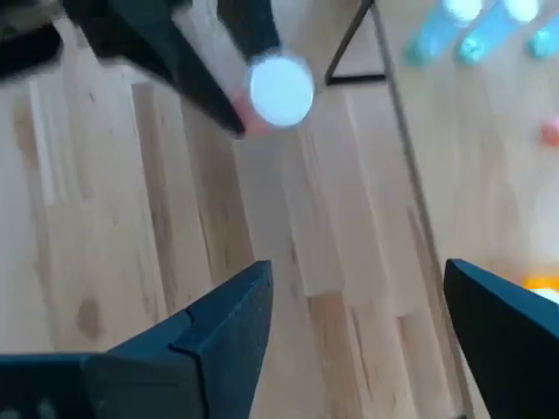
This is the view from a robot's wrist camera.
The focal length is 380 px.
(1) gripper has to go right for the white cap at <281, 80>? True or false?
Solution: false
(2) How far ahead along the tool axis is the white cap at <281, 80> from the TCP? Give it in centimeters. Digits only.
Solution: 5.5
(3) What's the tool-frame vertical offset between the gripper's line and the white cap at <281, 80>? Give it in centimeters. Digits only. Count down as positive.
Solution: -5.2
